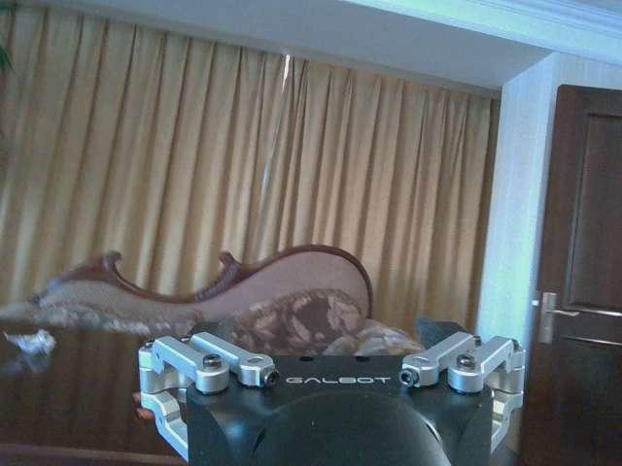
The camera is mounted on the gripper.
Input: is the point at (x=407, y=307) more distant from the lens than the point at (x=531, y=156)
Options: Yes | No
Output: Yes
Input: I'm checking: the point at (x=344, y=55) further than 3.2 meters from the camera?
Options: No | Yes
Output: No
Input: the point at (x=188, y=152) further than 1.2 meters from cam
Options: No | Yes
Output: Yes
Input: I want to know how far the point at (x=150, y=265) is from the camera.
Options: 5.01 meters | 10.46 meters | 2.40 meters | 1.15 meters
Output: 2.40 meters
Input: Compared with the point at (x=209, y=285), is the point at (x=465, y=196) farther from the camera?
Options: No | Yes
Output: Yes
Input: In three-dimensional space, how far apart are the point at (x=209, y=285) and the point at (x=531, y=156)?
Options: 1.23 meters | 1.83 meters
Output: 1.83 meters
